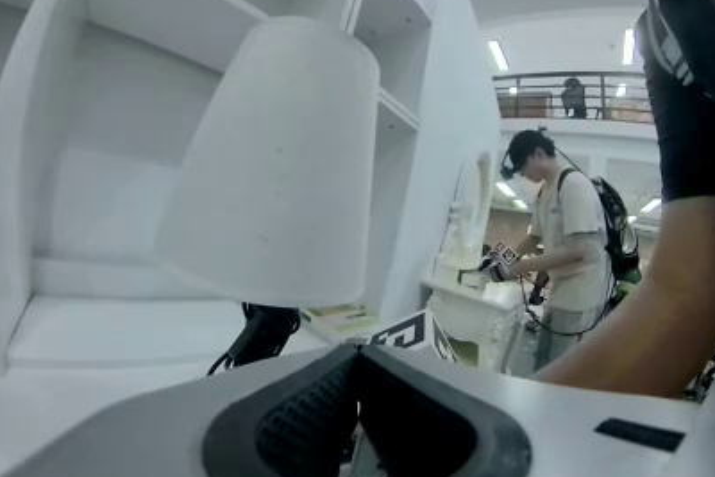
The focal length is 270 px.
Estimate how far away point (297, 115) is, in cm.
14.3
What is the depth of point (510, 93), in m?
4.190
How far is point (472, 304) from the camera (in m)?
1.199
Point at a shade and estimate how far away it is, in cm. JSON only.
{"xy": [269, 208], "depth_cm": 13.5}
